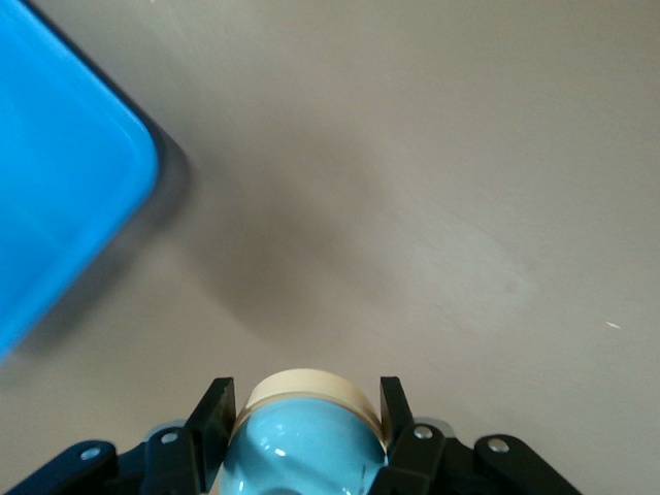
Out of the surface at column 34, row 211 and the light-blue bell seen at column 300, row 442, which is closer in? The light-blue bell seen at column 300, row 442
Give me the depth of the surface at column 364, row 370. 0.306 metres
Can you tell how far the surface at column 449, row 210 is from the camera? 0.284 metres
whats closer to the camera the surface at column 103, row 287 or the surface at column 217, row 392 The surface at column 217, row 392
